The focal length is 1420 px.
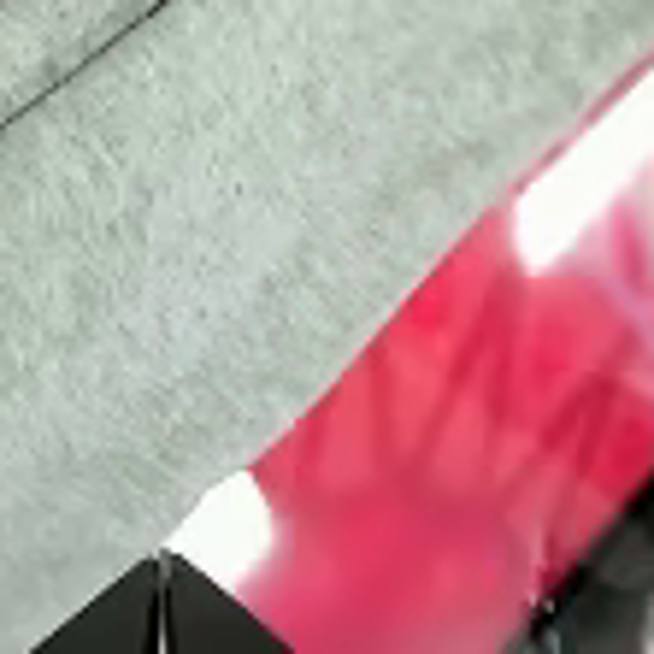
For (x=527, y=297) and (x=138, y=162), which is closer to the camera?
(x=138, y=162)

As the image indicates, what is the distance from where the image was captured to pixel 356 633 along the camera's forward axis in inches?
16.57

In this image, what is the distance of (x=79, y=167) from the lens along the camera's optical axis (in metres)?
0.29

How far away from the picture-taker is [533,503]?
471 mm

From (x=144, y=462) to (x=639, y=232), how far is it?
0.700 ft

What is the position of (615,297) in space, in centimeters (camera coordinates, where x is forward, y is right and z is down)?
(47.5, 9.3, -0.9)

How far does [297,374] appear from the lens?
1.180 feet

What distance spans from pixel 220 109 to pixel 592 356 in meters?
0.20

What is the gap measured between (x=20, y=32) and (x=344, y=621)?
0.21 meters

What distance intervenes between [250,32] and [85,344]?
7.9cm

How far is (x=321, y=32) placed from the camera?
0.34 m

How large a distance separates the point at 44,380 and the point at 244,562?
3.77 inches

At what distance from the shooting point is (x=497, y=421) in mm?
441

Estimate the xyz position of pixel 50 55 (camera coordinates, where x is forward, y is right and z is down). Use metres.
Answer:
(0.284, -0.056, -0.055)

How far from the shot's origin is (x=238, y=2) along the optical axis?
0.32 metres

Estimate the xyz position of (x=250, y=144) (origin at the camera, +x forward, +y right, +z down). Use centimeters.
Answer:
(32.9, -1.8, -4.2)

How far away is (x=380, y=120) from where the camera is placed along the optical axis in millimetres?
361

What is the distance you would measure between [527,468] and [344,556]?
0.282ft

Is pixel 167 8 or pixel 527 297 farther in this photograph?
pixel 527 297

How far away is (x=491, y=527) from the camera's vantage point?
456mm
